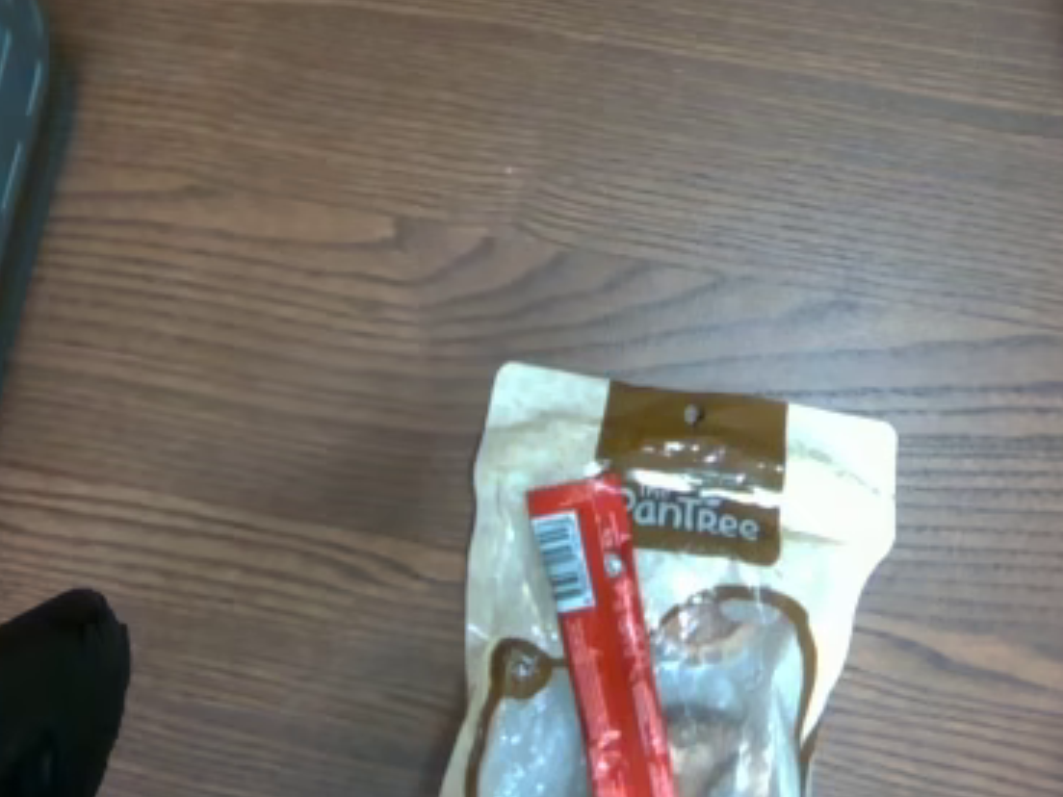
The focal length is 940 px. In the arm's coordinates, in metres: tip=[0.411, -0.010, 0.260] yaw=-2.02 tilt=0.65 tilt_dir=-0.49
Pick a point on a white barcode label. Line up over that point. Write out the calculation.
White barcode label: at (556, 529)
Spot straight below the gripper: (578, 544)
Offset right in the picture: about -0.008 m
Offset up in the picture: about 0.005 m
Picture right, in the arm's axes = (cos(yaw), sin(yaw)) = (cos(-2.02), sin(-2.02)) = (-0.434, -0.901)
Picture up, in the arm's axes = (-sin(yaw), cos(yaw)) = (0.901, -0.434)
Move = offset right * picture right + offset up * picture up = -0.008 * (-0.434, -0.901) + 0.005 * (0.901, -0.434) = (0.008, 0.005) m
Goal = tip + move = (0.411, -0.010) + (0.008, 0.005) = (0.419, -0.005) m
Distance to move = sqrt(0.008^2 + 0.005^2) = 0.009 m
Lined up before the move (within 0.02 m)? 0.009 < 0.02, so yes
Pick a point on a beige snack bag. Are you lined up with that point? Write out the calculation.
Beige snack bag: at (761, 480)
Spot straight below the gripper: (578, 544)
Offset right in the picture: about 0.067 m
Offset up in the picture: about 0.022 m
Picture right, in the arm's axes = (cos(yaw), sin(yaw)) = (cos(-2.02), sin(-2.02)) = (-0.434, -0.901)
Picture up, in the arm's axes = (-sin(yaw), cos(yaw)) = (0.901, -0.434)
Move = offset right * picture right + offset up * picture up = 0.067 * (-0.434, -0.901) + 0.022 * (0.901, -0.434) = (-0.009, -0.070) m
Goal = tip + move = (0.411, -0.010) + (-0.009, -0.070) = (0.402, -0.080) m
Distance to move = sqrt((-0.009)^2 + (-0.070)^2) = 0.071 m
Lined up (within 0.02 m)? 0.071 >= 0.02, so no
